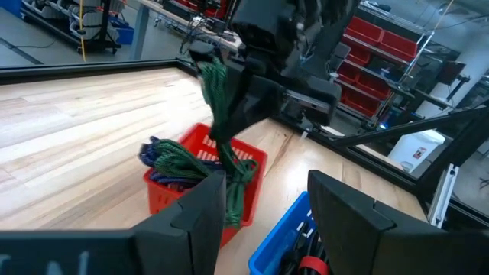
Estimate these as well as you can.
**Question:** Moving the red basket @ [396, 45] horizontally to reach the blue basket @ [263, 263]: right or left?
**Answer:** left

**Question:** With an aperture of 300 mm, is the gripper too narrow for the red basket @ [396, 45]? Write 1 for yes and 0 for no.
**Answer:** 0

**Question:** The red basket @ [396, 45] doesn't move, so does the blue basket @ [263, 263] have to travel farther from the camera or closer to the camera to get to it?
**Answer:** farther

